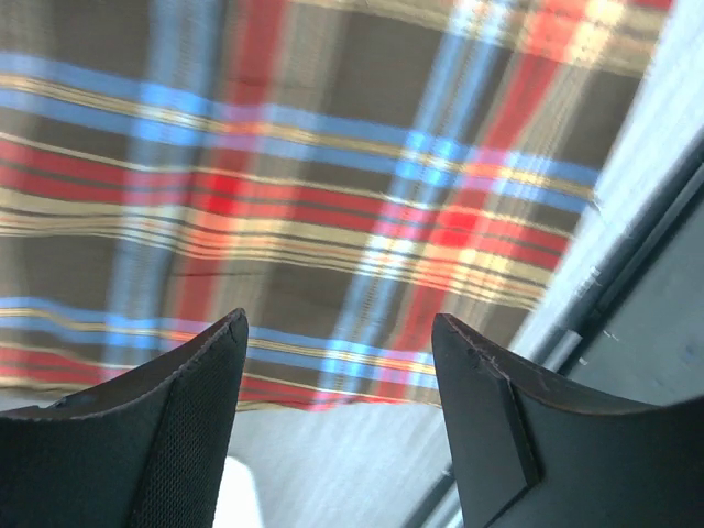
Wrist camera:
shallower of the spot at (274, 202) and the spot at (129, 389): The spot at (129, 389).
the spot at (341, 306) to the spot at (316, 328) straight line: 19 millimetres.
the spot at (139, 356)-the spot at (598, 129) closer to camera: The spot at (598, 129).
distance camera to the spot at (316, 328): 232 millimetres.
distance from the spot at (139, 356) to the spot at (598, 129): 256 millimetres.
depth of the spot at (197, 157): 187 millimetres.
